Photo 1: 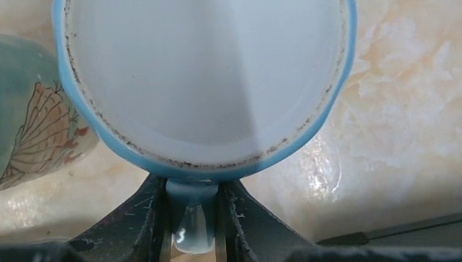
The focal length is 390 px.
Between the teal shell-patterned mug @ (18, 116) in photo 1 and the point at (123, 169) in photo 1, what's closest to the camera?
the teal shell-patterned mug @ (18, 116) in photo 1
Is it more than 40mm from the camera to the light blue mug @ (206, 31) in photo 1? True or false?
true
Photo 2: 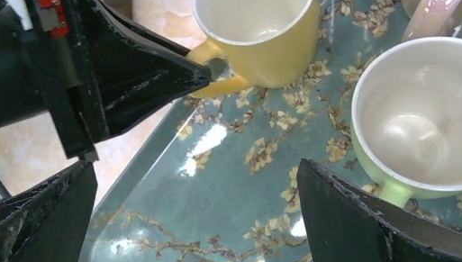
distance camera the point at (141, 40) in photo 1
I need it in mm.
around 94mm
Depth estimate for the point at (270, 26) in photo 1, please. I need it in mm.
around 97mm
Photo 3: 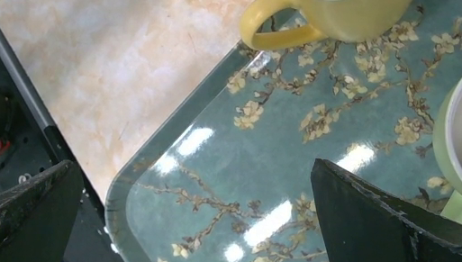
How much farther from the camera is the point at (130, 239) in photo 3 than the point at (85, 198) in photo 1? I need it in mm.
64mm
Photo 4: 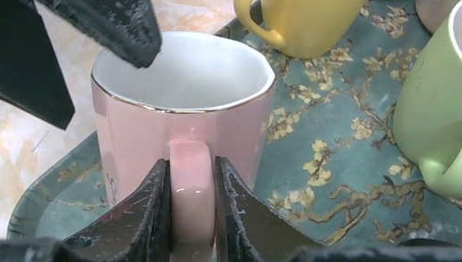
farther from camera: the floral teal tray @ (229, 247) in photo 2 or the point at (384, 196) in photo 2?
the floral teal tray @ (229, 247) in photo 2
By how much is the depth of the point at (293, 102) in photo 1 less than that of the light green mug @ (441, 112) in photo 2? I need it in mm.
176mm
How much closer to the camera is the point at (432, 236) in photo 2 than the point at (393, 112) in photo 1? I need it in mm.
193mm
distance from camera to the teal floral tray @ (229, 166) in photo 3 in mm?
around 314mm
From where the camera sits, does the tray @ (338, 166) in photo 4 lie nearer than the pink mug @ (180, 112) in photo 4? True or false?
false
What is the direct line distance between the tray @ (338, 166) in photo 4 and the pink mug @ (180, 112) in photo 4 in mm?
around 166mm
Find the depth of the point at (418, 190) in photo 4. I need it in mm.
around 271mm
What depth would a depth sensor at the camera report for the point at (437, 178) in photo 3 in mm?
around 262mm
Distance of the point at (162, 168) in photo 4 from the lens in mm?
around 128mm
